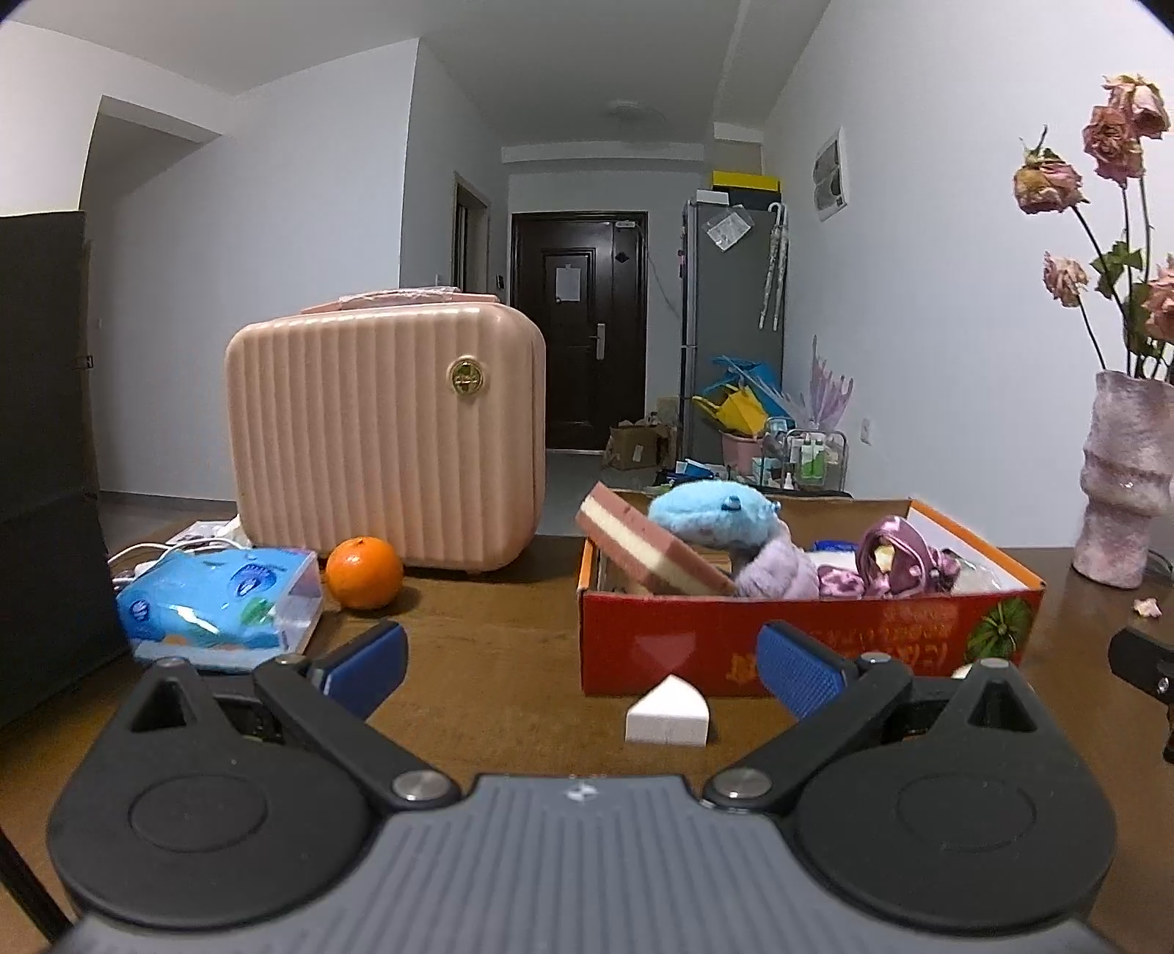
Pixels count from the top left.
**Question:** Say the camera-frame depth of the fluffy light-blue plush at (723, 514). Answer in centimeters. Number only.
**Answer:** 34.1

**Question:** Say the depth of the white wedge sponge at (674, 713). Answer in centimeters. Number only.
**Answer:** 27.3

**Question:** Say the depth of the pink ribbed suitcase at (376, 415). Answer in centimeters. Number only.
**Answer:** 44.0

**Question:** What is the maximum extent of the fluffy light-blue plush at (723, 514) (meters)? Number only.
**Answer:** 0.089

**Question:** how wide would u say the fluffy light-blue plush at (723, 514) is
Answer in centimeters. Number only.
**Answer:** 4.3

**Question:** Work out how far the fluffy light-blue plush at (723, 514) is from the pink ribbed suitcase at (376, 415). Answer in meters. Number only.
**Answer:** 0.293

